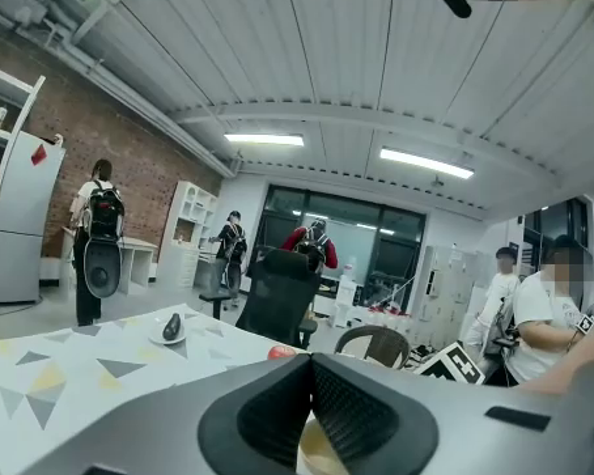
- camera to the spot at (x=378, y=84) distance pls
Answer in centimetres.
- 165.7 cm
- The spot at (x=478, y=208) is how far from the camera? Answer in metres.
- 3.190 m
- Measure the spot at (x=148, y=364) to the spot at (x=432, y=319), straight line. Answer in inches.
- 149.0 in
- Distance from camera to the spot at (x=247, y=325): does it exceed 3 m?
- no
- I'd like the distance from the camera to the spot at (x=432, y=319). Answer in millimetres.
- 2784 mm
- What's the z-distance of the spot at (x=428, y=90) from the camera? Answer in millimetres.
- 1488 mm
